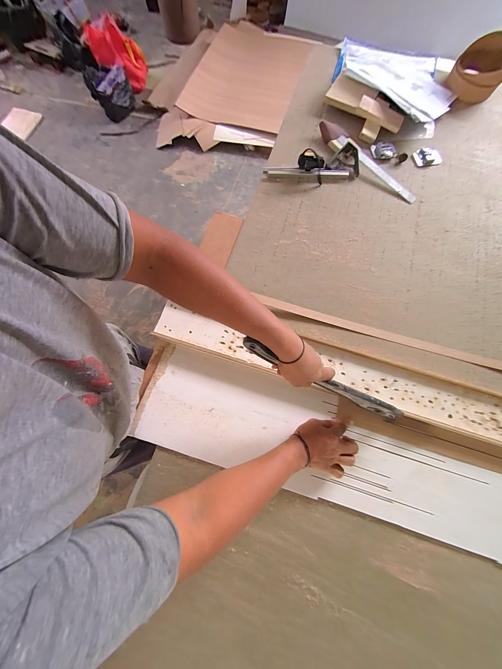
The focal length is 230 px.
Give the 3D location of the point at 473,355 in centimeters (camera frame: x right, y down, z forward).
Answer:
(55.9, 5.3, 57.6)

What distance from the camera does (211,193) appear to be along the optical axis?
1694mm

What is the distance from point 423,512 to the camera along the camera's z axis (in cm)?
46.9

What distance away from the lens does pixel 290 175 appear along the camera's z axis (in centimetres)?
70.7

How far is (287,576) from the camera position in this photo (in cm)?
43.7

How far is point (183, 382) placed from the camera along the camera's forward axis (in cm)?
52.3

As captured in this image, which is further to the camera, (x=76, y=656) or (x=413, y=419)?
(x=413, y=419)

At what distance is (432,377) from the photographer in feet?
1.737

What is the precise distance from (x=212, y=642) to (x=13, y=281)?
25.40 inches

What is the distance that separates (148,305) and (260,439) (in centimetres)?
123.7

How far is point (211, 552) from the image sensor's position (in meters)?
0.272

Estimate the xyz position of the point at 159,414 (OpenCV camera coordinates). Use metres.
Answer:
(-0.202, 0.176, 0.503)

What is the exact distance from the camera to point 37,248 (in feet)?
0.664

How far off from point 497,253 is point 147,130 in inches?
97.52

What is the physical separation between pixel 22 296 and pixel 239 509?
34.2 centimetres

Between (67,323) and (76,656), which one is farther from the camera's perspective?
(67,323)

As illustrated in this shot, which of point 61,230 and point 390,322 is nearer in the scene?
point 61,230

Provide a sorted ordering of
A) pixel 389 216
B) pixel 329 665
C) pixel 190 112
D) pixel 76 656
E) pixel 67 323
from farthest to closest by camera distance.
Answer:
pixel 190 112 → pixel 389 216 → pixel 329 665 → pixel 67 323 → pixel 76 656

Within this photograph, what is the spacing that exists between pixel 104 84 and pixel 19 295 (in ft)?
8.829

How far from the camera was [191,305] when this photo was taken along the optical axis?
0.302 meters

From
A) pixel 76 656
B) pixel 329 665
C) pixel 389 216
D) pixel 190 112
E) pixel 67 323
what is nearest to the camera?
pixel 76 656

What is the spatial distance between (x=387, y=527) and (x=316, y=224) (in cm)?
74.3

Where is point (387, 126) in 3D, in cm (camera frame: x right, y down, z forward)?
(46.0, -70.1, 77.2)
